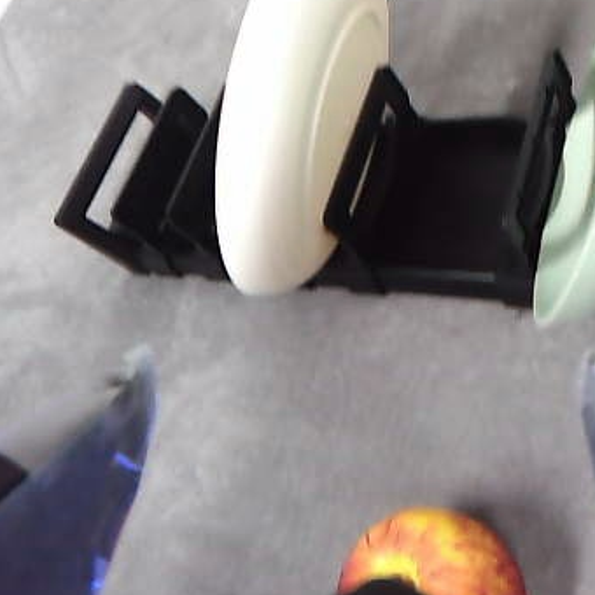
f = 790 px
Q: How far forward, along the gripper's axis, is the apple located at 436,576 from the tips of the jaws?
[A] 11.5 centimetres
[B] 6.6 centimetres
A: A
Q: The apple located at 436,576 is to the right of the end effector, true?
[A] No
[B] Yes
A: B
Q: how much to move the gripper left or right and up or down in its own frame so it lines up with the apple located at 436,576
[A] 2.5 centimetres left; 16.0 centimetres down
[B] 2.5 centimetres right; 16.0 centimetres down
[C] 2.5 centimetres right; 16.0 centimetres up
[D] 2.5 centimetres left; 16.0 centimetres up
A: B
